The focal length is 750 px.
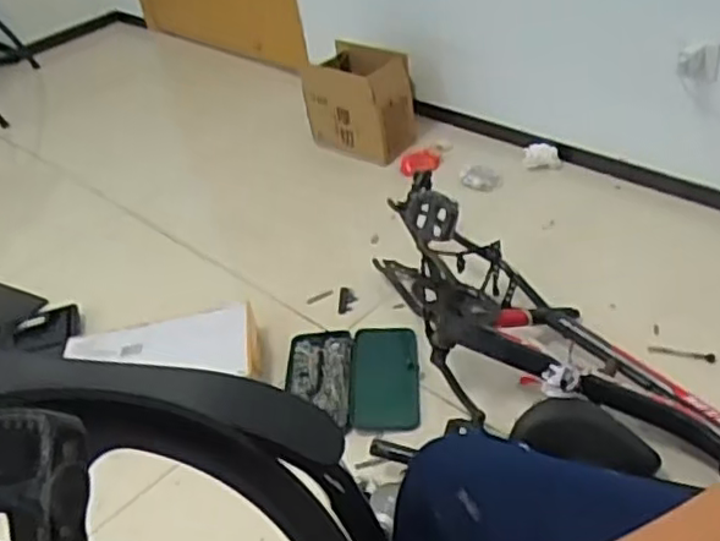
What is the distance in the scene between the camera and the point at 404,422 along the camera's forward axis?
1294 mm

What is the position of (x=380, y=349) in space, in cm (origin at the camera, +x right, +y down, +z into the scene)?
(4.1, 14.9, 142.8)

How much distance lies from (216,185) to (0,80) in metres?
1.25

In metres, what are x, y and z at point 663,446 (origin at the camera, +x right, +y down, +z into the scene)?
(0.473, 0.274, 1.139)

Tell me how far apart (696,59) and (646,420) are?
755mm

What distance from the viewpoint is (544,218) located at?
5.730 ft

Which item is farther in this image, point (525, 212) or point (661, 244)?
point (525, 212)

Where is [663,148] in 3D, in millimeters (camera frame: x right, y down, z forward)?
(641, -258, 1537)

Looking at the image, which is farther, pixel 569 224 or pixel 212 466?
pixel 569 224

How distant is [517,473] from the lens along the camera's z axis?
56.1cm

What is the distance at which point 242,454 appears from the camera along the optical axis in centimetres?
50.0

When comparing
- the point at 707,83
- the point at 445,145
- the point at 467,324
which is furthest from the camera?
the point at 445,145

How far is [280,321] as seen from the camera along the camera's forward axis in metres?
1.52

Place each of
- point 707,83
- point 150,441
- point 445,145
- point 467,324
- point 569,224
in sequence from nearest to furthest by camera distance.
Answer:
point 150,441
point 467,324
point 707,83
point 569,224
point 445,145

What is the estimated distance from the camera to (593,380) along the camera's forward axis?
1.18 metres

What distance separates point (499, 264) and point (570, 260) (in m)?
0.25

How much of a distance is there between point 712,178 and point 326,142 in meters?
0.96

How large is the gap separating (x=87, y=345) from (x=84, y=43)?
4.903 feet

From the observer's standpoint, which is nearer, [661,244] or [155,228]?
[661,244]

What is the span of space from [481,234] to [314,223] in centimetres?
44.5

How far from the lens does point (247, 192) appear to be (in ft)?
5.96

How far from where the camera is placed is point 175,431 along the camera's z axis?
0.48 m

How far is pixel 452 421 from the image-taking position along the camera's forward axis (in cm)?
119.8
